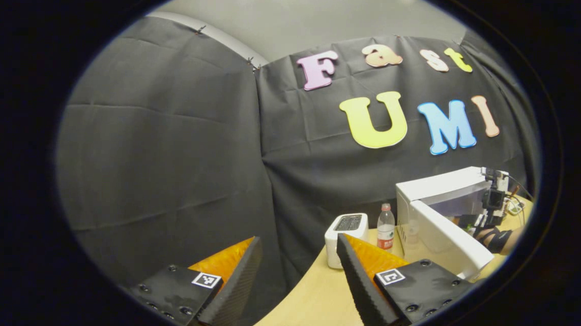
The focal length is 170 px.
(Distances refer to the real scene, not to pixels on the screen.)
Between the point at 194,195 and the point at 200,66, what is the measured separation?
765mm

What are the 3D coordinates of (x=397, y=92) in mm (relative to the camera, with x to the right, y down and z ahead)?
(591, -452, 686)

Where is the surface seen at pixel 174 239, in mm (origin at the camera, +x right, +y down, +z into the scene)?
(-408, 301, 399)

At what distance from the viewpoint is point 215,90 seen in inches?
28.98

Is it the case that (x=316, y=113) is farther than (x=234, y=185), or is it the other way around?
(x=316, y=113)

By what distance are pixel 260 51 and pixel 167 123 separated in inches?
100.54

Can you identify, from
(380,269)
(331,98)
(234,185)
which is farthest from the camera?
(331,98)

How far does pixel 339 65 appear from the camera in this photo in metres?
0.876

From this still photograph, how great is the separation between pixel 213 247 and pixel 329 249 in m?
0.451

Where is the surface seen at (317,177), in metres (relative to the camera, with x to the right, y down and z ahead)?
(0.139, 0.089, 0.837)

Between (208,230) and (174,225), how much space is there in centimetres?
14.9

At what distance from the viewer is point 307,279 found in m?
0.435

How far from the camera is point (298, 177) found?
0.870 meters

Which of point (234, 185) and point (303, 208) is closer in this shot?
point (234, 185)

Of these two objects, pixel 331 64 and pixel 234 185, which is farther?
pixel 331 64

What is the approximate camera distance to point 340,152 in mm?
798

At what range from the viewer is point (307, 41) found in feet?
6.119

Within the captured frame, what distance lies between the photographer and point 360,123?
0.772 meters

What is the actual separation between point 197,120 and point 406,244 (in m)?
1.012

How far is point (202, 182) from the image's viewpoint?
0.584 meters

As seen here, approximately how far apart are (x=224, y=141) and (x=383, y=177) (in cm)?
80.2

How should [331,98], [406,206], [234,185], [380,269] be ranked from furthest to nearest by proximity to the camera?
[331,98]
[234,185]
[406,206]
[380,269]

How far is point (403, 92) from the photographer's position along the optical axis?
672mm
